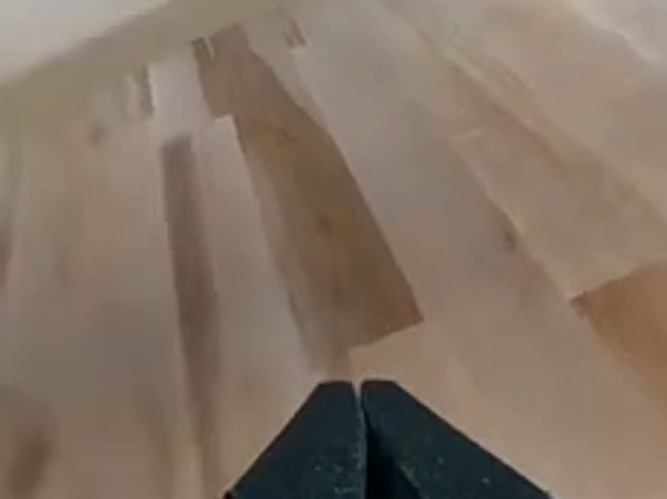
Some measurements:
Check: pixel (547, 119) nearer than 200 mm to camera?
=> No.
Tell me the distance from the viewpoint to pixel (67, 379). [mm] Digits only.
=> 370
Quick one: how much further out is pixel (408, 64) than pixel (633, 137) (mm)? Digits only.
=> 119
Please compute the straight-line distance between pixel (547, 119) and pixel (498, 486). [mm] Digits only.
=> 338
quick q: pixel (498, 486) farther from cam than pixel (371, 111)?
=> No.
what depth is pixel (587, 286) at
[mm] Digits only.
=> 310
